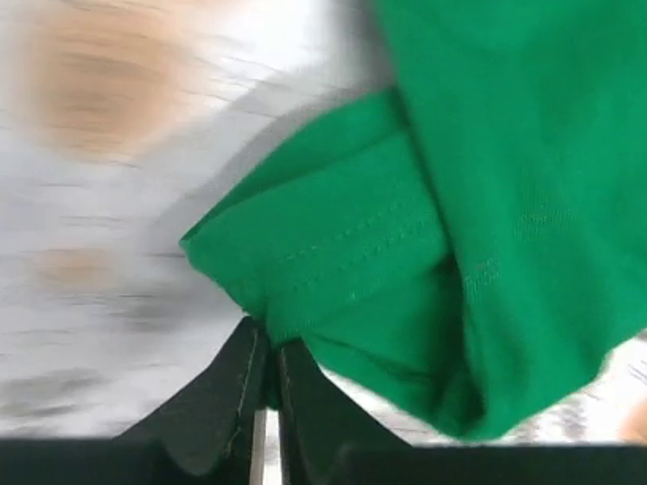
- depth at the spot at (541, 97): 16.5 centimetres
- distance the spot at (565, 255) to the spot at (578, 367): 3.6 centimetres
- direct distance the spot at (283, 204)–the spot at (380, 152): 2.8 centimetres
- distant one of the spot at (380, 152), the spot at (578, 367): the spot at (578, 367)
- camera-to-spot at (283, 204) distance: 15.2 centimetres
